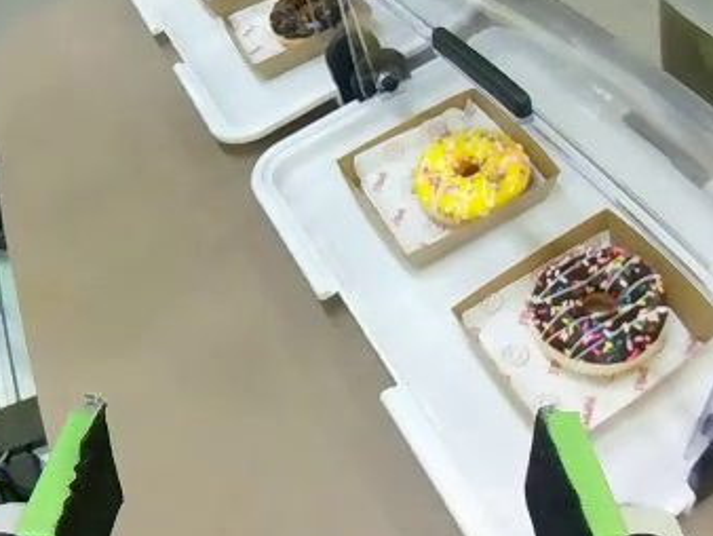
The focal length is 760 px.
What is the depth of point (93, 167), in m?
0.817
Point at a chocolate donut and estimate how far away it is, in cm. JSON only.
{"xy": [598, 300], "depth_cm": 47.9}
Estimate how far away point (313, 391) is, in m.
0.556
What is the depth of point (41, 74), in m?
0.994
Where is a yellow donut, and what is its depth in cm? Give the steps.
Pixel: (475, 169)
Opposite edges: (418, 199), (522, 147)
Size in the image = sqrt((522 - 418)^2 + (199 - 147)^2) = 116 px
Actual size ≈ 9.4 cm
Distance = focal length * actual size / size in the image = 760 * 9.4 / 116 = 61.6 cm
